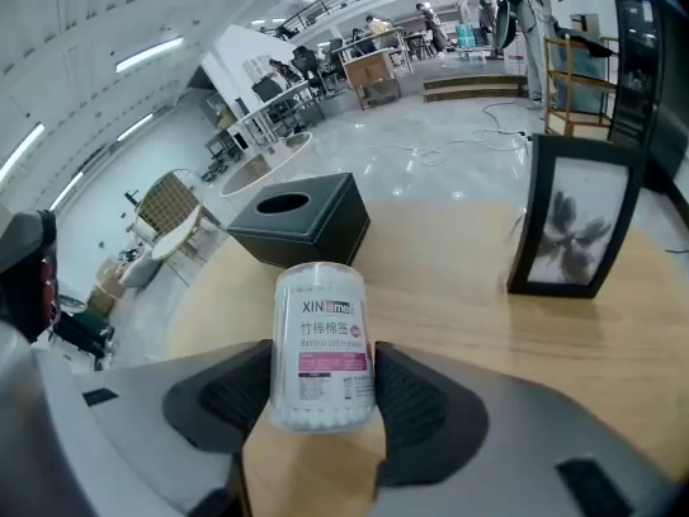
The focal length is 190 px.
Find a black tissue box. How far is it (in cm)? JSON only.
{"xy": [303, 221], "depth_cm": 22.2}
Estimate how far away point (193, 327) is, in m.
0.347
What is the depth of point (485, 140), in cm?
101.2
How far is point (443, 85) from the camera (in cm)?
183.3
